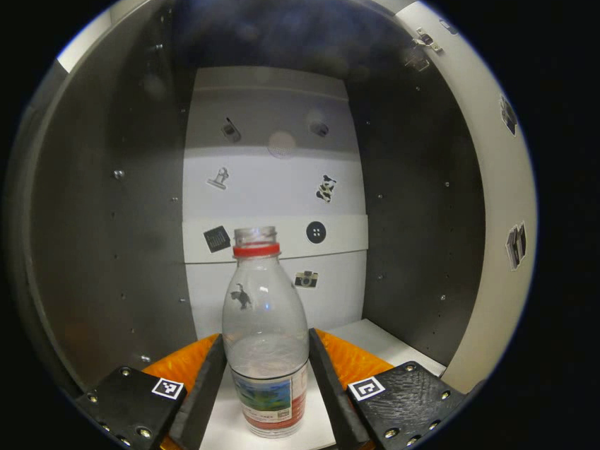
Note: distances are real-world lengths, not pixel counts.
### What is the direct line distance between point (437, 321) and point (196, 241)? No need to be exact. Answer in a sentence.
The vector from point (437, 321) to point (196, 241) has a length of 41 cm.

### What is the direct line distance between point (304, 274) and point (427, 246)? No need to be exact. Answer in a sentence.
The vector from point (304, 274) to point (427, 246) has a length of 23 cm.

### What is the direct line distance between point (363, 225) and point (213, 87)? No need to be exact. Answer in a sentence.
The vector from point (363, 225) to point (213, 87) has a length of 43 cm.

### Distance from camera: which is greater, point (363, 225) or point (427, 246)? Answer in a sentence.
As for point (363, 225) and point (427, 246), the farther away is point (363, 225).

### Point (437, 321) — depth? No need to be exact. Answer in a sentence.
From the viewpoint of this photo, point (437, 321) is 25 cm away.

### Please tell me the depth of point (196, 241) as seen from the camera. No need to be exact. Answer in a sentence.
The camera is separated from point (196, 241) by 35 cm.

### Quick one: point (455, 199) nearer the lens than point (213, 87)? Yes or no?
Yes

